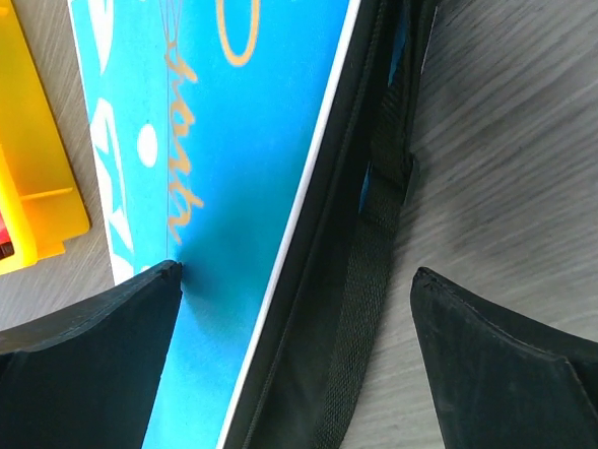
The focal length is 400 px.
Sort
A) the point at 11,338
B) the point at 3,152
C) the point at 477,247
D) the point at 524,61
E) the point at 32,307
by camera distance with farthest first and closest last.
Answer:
1. the point at 32,307
2. the point at 3,152
3. the point at 477,247
4. the point at 524,61
5. the point at 11,338

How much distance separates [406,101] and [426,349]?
88 mm

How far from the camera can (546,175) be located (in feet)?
0.441

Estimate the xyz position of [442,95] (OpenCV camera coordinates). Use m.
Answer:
(0.054, -0.048, 0.149)

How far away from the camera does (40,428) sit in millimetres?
71

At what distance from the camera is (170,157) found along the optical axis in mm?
153

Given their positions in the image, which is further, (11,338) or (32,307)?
(32,307)

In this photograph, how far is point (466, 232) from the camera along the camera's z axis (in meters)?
0.155

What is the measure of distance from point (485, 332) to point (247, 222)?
7.9 cm

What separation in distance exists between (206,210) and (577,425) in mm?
119

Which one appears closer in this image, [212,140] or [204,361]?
[212,140]

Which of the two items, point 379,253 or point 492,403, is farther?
point 379,253

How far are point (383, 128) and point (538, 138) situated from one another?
0.173 feet

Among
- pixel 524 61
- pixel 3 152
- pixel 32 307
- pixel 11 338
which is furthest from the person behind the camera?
pixel 32 307

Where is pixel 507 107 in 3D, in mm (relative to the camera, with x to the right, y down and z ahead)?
(72, -41, 137)

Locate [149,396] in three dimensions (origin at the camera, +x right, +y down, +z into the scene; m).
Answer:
(-0.046, 0.053, 0.121)

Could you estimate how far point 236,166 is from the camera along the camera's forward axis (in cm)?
13.2

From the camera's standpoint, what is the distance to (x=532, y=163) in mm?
136

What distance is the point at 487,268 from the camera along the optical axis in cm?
15.4

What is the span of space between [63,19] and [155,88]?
21.3 cm

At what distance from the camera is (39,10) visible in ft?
1.021

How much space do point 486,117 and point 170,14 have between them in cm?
11.7

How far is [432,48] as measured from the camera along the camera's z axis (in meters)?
0.147
